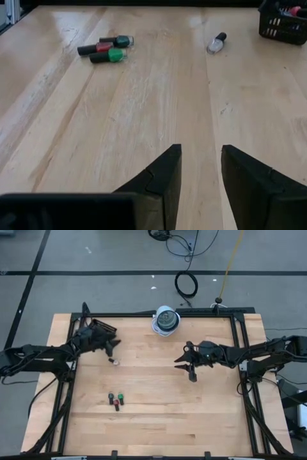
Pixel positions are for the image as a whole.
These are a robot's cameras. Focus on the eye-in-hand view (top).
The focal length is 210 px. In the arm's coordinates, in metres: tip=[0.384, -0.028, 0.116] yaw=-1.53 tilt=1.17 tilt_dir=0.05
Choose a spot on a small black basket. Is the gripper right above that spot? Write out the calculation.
Small black basket: at (292, 18)
Spot straight below the gripper: (193, 225)
Error right in the image ≈ 0.182 m
Error up in the image ≈ 0.312 m
Image right, in the arm's axes = (cos(yaw), sin(yaw)) = (cos(-1.53), sin(-1.53)) = (0.041, -0.999)
Image up, in the arm's axes = (-sin(yaw), cos(yaw)) = (0.999, 0.041)
Move = error right × image right + error up × image up = 0.182 × (0.041, -0.999) + 0.312 × (0.999, 0.041) = (0.319, -0.169) m
New position = tip + move = (0.384, -0.028) + (0.319, -0.169) = (0.703, -0.197) m
Length of the move = √(0.319² + (-0.169)²) = 0.361 m
Lined up (within 0.02 m)? 0.361 ≥ 0.02, so no
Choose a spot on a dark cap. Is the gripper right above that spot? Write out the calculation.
Dark cap: at (222, 37)
Spot straight below the gripper: (193, 225)
Error right in the image ≈ 0.065 m
Error up in the image ≈ 0.319 m
Image right, in the arm's axes = (cos(yaw), sin(yaw)) = (cos(-1.53), sin(-1.53)) = (0.041, -0.999)
Image up, in the arm's axes = (-sin(yaw), cos(yaw)) = (0.999, 0.041)
Move = error right × image right + error up × image up = 0.065 × (0.041, -0.999) + 0.319 × (0.999, 0.041) = (0.321, -0.052) m
New position = tip + move = (0.384, -0.028) + (0.321, -0.052) = (0.705, -0.080) m
Length of the move = √(0.321² + (-0.052)²) = 0.325 m
Lined up (within 0.02 m)? 0.325 ≥ 0.02, so no
